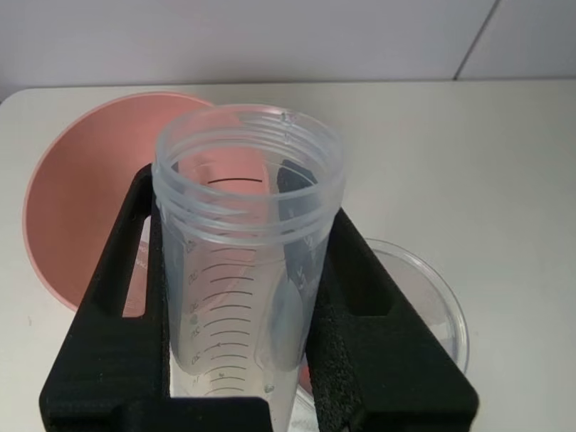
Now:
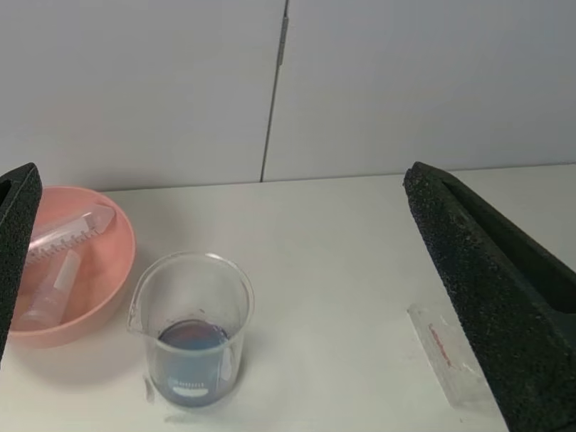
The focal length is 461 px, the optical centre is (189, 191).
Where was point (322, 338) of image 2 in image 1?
[529, 342]
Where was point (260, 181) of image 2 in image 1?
[456, 79]
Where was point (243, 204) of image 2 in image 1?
[423, 116]
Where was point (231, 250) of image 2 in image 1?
[400, 188]
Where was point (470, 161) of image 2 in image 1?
out of view
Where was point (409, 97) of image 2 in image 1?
out of view
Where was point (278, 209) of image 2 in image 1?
[478, 128]
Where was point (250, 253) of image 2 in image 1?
[429, 194]
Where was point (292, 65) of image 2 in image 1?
out of view
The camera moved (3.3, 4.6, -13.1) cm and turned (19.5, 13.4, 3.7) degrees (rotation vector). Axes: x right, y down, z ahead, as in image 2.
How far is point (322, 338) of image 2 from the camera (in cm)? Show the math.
In image 1: (529, 342)
Lens distortion: small
Without the rotation = (529, 342) rotated by (-19.5, -13.4, -3.7) degrees = (438, 485)
Parallax in y = 485 - 338 = 147 px
Pixels from centre = 485 - 191 = 294 px
Depth = (focal length · move down - pixels from centre · move ahead) / parallax = (461 · 4.6 - 294 · (-13.1)) / 147 = (2120.6 - (-3851.4)) / 147 = 5972 / 147 = 40.6 cm
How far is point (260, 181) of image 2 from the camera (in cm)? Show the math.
In image 1: (456, 79)
Lens distortion: small
Without the rotation = (456, 79) rotated by (-19.5, -13.4, -3.7) degrees = (320, 230)
Parallax in x = 320 - 260 = 60 px
Pixels from centre = 320 - 189 = 131 px
Depth = (focal length · move right - pixels from centre · move ahead) / parallax = (461 · 3.3 - 131 · (-13.1)) / 60 = (1521.3 - (-1716.1)) / 60 = 3237.4 / 60 = 54.0 cm
